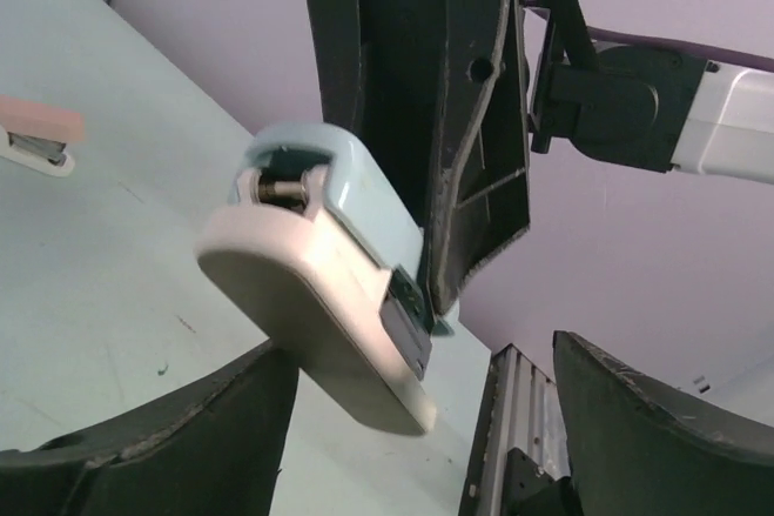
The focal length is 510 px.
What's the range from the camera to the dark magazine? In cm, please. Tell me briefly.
It's 14.3 centimeters away.
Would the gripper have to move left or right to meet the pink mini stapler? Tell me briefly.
My answer: left.
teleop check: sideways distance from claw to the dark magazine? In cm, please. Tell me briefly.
My estimate is 0.4 centimeters to the left.
